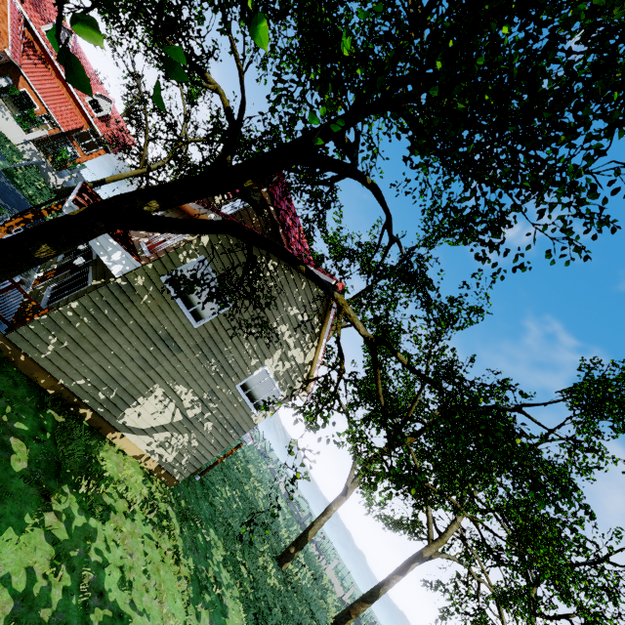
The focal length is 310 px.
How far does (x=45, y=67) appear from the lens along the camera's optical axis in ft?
104

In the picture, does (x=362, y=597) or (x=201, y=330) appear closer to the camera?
(x=201, y=330)

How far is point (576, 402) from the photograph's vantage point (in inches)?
583

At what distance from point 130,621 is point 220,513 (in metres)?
9.90

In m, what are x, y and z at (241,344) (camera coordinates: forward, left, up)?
(11.34, 2.57, -1.15)

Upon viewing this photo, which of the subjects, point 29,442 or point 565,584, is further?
point 565,584

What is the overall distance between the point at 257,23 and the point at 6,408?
9008 millimetres

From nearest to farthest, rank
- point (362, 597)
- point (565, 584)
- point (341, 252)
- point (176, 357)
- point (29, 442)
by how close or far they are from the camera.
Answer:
point (29, 442) → point (176, 357) → point (565, 584) → point (362, 597) → point (341, 252)

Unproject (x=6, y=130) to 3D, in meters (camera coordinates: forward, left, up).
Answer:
(22.91, 22.44, 13.35)

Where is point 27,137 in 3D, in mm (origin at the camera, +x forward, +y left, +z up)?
(23516, 21421, 13191)

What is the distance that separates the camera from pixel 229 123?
20.7 feet

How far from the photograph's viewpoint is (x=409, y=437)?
23469 mm

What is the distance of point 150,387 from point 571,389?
19.3 m

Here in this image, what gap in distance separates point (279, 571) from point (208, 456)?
12.3m

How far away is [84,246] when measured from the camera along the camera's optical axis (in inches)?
465

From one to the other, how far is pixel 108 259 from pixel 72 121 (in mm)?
37664

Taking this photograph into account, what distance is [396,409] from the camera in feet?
88.0

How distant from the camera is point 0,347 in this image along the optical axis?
7.70m

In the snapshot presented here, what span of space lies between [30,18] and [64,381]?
41.4 m

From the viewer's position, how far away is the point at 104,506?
791 cm

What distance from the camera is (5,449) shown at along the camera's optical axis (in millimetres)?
6172

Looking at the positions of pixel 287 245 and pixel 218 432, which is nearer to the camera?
pixel 287 245

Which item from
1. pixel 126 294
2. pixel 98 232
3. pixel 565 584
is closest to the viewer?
pixel 98 232
